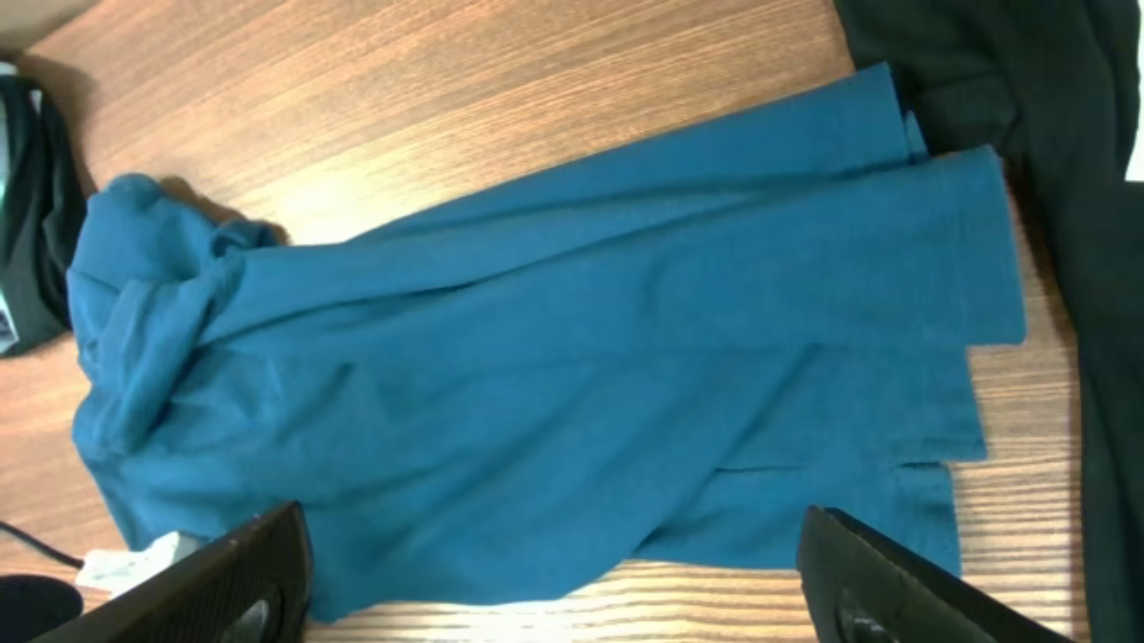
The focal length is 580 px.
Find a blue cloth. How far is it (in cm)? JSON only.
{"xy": [558, 383], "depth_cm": 35.8}
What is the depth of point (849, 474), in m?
0.301
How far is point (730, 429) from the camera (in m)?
0.321
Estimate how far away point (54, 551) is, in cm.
54.0
